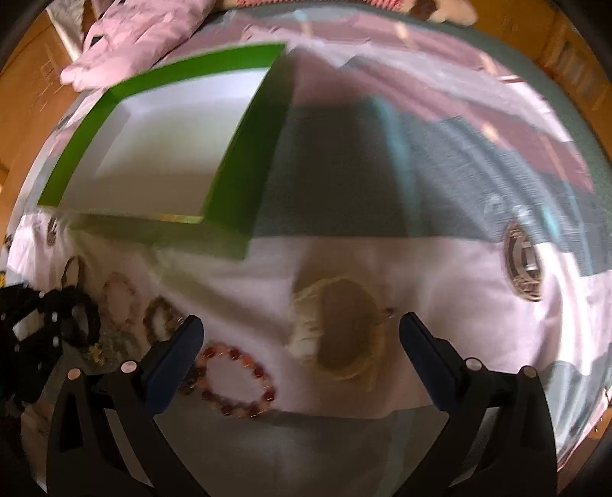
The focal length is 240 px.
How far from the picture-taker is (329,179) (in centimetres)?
19.1

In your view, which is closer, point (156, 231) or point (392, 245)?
point (156, 231)

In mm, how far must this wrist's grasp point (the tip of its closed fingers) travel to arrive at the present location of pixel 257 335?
47

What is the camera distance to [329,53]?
9.38 inches

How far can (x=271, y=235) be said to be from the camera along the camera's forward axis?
17.7 centimetres

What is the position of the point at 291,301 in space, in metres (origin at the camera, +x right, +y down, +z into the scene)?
(-0.008, 0.036, 0.161)

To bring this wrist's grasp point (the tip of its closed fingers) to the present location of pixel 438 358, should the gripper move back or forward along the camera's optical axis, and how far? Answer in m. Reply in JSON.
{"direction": "back", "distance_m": 0.062}

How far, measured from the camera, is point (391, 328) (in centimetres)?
14.9

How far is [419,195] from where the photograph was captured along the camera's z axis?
181 millimetres

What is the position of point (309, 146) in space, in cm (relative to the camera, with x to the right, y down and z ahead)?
(0.7, -9.5, 20.4)

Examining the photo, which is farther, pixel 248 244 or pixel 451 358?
pixel 248 244

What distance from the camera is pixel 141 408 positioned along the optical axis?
0.043 meters

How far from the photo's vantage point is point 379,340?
0.144 metres

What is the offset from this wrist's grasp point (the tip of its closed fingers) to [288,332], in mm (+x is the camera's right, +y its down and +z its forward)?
(-10, 20, 24)

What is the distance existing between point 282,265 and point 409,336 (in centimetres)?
10.2

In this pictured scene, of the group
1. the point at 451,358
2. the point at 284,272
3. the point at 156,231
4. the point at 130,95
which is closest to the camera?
the point at 451,358

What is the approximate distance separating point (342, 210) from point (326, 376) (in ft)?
0.405

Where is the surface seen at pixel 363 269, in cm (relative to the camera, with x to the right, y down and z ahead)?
(4.4, 1.5, 16.4)

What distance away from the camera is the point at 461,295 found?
0.151m

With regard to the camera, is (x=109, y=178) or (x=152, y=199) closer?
(x=152, y=199)

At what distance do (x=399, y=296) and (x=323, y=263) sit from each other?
0.197 ft

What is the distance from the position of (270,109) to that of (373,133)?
10.3 centimetres

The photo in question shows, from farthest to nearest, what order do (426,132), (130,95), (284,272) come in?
(130,95), (426,132), (284,272)

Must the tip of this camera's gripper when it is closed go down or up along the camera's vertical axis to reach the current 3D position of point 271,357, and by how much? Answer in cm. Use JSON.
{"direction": "down", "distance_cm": 3.8}

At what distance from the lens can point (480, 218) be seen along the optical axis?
16.7cm

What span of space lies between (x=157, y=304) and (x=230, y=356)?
7.6 cm

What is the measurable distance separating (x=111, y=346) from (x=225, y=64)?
314 millimetres
